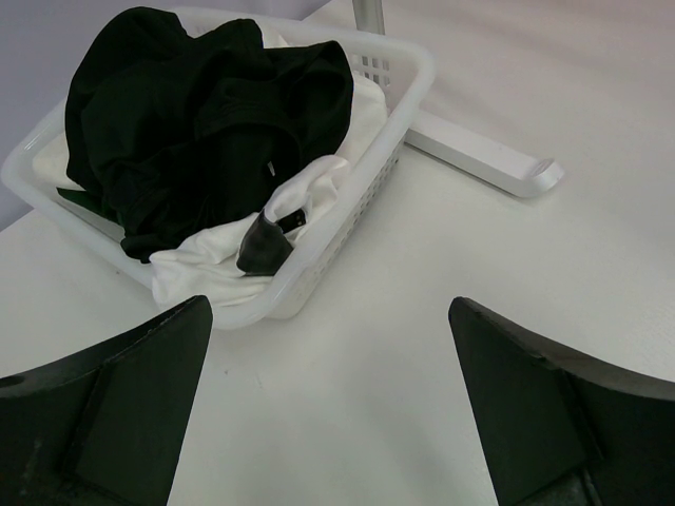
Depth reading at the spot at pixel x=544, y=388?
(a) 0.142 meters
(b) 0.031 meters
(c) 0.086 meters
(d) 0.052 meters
c

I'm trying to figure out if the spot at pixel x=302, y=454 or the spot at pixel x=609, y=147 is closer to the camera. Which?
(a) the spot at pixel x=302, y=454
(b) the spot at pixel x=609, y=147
a

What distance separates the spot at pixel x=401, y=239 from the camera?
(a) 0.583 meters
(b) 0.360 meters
b

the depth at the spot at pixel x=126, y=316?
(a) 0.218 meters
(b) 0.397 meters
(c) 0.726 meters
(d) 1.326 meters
b

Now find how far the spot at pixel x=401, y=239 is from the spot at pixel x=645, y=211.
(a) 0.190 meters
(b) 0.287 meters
a

